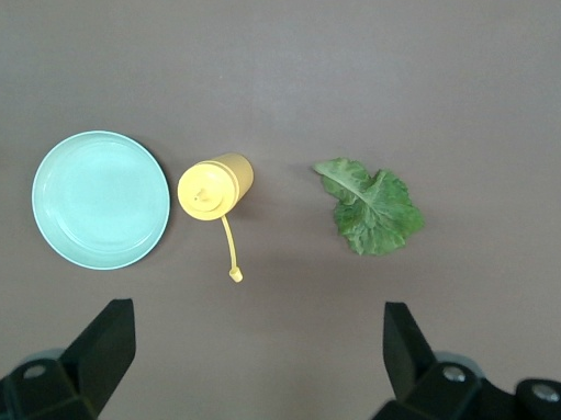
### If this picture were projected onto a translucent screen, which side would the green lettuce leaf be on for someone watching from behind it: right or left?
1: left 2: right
1

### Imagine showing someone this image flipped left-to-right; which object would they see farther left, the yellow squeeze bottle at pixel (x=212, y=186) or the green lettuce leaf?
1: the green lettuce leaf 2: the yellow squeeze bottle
1

